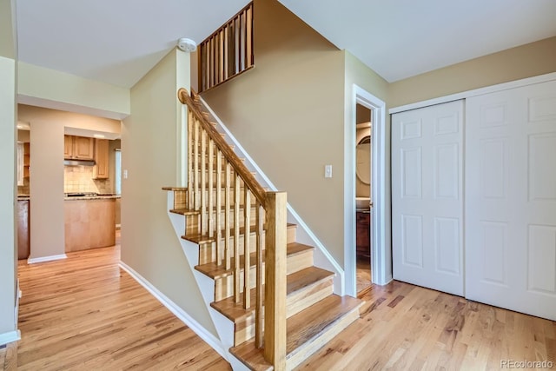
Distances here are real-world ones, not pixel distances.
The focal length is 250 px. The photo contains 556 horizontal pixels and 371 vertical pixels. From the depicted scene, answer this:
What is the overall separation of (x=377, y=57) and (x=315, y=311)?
2.28 m

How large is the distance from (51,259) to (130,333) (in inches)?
114

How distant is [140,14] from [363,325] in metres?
2.83

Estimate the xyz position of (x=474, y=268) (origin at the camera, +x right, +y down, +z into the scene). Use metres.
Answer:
(1.84, 0.77, 2.37)

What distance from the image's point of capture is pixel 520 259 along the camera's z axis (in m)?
2.15

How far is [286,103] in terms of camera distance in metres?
2.65

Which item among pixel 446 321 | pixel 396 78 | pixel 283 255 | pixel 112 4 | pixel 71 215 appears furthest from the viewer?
pixel 71 215

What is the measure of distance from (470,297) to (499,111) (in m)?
1.73

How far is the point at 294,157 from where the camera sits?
2.57 metres

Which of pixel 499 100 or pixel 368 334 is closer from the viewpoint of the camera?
pixel 368 334

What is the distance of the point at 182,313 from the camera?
2.09 m

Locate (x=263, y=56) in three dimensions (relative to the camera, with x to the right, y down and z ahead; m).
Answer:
(-0.16, -1.48, 2.90)

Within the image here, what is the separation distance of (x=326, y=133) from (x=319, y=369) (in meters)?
1.77

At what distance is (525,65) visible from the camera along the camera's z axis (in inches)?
84.4

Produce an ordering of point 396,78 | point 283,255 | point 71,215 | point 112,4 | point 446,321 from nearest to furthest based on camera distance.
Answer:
point 283,255
point 112,4
point 446,321
point 396,78
point 71,215

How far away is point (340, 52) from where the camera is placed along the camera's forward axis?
2.22 m

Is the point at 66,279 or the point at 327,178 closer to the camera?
the point at 327,178

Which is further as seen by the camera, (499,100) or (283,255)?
(499,100)

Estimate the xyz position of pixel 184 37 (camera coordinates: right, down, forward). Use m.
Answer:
(-0.78, -1.23, 2.11)

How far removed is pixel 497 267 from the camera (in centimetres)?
226

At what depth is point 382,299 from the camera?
2410 mm

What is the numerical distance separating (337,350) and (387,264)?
4.76 ft

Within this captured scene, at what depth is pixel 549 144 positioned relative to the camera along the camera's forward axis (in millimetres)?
2037
